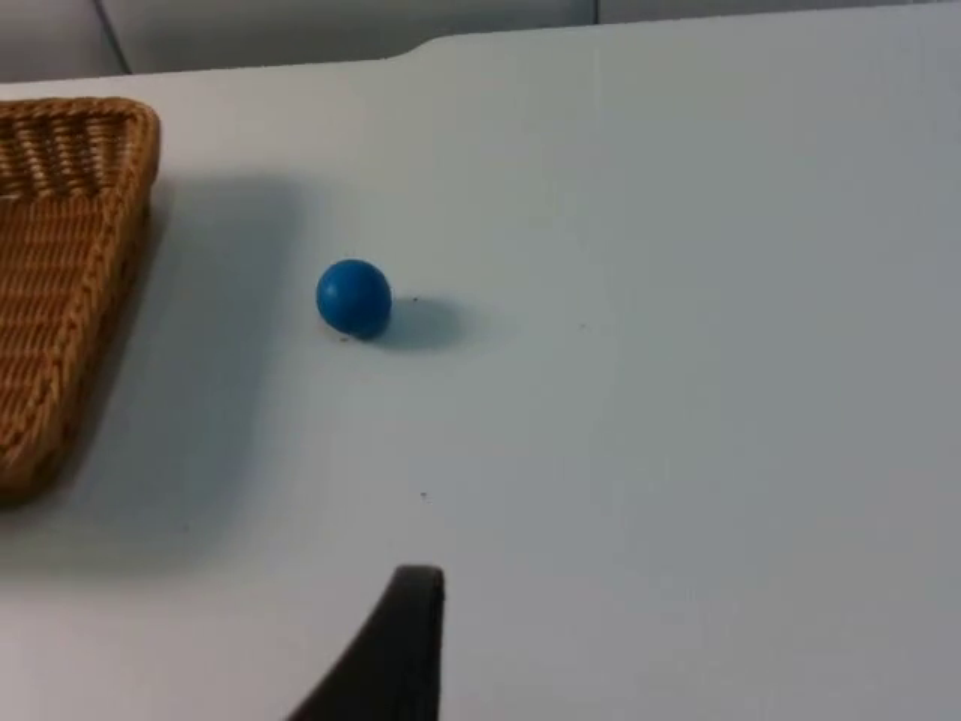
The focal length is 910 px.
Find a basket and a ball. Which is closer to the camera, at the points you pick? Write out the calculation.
Basket: at (60, 257), depth: about 56.7 cm
Ball: at (355, 296), depth: about 50.0 cm
Comparison: 50.0 < 56.7
Closer to the camera: ball
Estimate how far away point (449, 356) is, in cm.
51.4
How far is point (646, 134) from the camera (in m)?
0.648
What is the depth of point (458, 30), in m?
0.789
